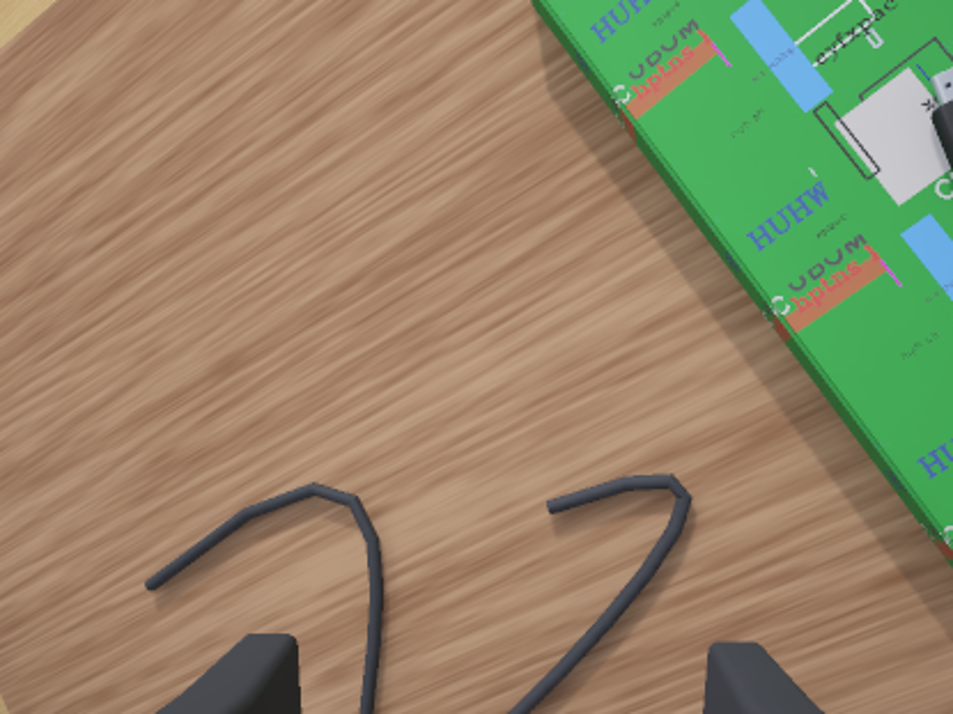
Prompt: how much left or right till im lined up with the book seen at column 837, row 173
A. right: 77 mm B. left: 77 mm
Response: A

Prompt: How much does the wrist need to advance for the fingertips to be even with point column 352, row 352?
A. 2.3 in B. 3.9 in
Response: B

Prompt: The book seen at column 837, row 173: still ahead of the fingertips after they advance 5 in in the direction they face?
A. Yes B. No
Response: B

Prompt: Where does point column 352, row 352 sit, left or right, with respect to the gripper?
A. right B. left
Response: B

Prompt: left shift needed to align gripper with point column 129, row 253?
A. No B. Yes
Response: B

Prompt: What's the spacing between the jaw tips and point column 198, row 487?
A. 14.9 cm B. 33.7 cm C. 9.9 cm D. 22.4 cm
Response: A

